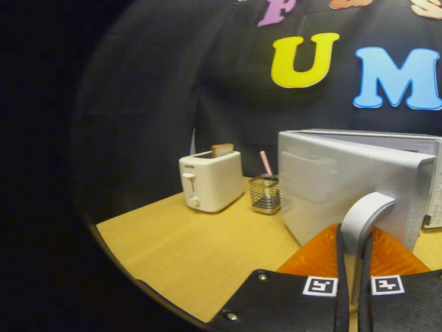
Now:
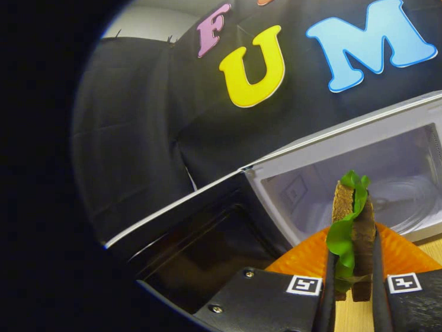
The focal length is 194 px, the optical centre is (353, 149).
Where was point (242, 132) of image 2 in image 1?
[265, 105]
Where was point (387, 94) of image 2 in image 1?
[393, 122]
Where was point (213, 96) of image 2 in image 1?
[255, 64]
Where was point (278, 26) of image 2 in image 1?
[337, 35]
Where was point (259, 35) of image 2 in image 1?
[319, 34]
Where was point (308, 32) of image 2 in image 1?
[358, 52]
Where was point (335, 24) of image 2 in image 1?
[381, 54]
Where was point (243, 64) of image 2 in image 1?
[295, 51]
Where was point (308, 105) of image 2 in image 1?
[330, 107]
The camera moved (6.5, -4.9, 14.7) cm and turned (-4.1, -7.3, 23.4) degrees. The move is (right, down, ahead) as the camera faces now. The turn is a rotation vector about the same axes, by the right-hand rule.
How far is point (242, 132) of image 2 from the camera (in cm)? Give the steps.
In image 1: (265, 105)
Lens distortion: too large to triangulate
Depth ~ 62.4 cm
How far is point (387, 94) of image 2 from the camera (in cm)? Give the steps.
In image 1: (393, 122)
Lens distortion: too large to triangulate
Depth ~ 51.9 cm
